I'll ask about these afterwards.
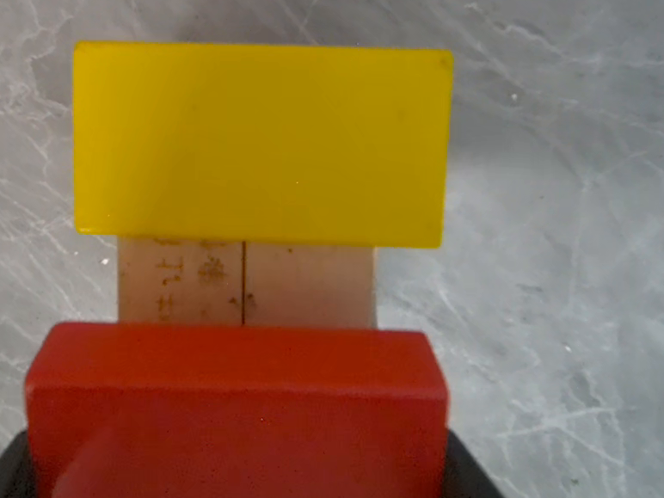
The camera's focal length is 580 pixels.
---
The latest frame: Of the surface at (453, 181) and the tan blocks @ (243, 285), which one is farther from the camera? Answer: The surface at (453, 181).
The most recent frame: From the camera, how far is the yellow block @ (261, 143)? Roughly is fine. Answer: ~90 millimetres.
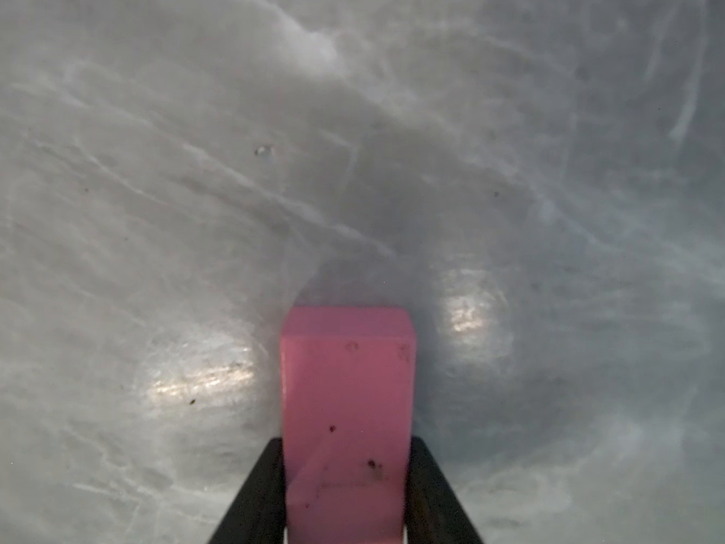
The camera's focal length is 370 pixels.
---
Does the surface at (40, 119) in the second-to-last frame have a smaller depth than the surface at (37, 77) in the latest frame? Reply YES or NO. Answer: NO.
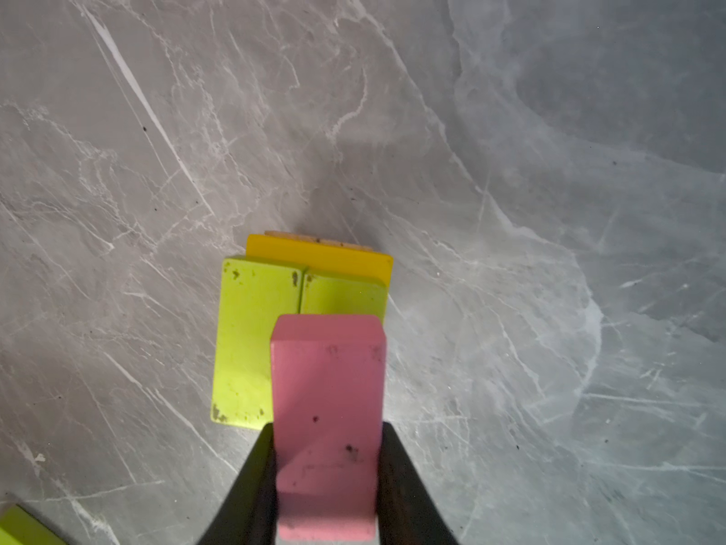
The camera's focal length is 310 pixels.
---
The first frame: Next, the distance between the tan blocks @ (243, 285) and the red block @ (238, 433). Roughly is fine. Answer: ~24 millimetres.
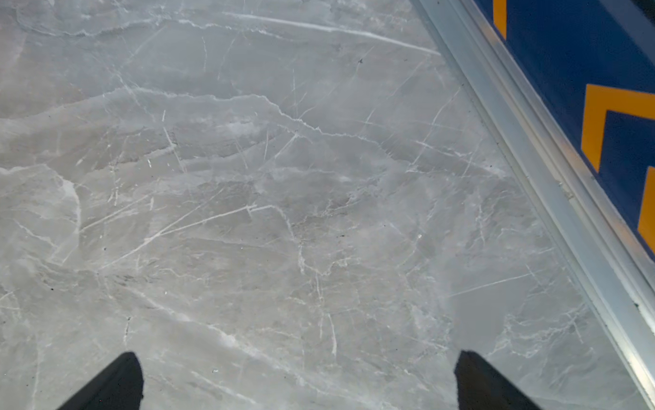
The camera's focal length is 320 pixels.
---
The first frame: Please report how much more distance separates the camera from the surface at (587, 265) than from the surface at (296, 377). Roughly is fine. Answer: ~81 millimetres.
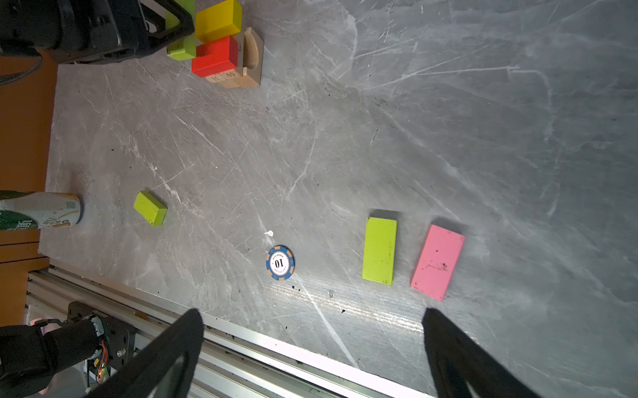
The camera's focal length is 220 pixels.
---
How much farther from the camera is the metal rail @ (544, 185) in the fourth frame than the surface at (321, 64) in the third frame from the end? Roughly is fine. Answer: 125 millimetres.
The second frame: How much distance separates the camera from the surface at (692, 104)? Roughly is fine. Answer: ~79 millimetres.
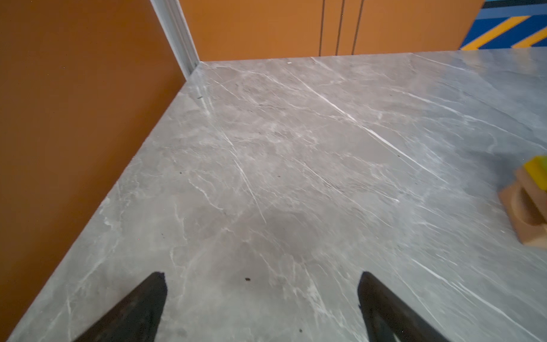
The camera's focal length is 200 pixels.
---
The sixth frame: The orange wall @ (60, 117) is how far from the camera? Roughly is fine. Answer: ~277 millimetres.
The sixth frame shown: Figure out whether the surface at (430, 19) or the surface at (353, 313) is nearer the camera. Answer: The surface at (353, 313).
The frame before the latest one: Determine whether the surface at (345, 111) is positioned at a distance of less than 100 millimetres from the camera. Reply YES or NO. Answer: NO.
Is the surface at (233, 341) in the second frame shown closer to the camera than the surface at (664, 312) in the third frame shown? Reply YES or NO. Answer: YES.
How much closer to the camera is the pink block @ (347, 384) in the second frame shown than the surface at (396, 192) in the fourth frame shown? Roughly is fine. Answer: 204 millimetres.
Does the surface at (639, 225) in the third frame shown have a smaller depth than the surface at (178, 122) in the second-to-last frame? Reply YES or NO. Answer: YES.
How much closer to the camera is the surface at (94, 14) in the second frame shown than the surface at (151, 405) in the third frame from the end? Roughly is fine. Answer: 163 millimetres.
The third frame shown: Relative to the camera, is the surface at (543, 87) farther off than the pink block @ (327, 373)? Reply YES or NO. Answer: YES.
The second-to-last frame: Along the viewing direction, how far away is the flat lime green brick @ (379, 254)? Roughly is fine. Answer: ~225 millimetres.
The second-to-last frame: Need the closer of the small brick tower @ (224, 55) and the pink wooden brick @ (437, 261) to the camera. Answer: The pink wooden brick.
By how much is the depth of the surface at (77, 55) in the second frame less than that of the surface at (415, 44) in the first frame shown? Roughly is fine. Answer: 76 millimetres.
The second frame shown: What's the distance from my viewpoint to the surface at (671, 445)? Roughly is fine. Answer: ~105 millimetres.
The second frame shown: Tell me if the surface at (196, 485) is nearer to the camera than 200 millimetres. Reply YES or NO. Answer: YES.
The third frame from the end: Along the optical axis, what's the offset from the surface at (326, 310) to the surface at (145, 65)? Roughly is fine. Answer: ~56 millimetres.
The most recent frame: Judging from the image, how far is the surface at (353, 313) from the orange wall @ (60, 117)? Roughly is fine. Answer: ~450 millimetres.
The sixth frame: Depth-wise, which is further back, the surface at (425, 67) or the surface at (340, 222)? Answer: The surface at (425, 67).
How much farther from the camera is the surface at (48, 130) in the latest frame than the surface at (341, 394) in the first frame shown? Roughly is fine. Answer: 177 millimetres.
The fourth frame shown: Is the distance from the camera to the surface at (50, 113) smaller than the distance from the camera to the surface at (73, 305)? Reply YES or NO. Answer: NO.
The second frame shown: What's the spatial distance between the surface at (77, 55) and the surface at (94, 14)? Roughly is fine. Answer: ~9 millimetres.
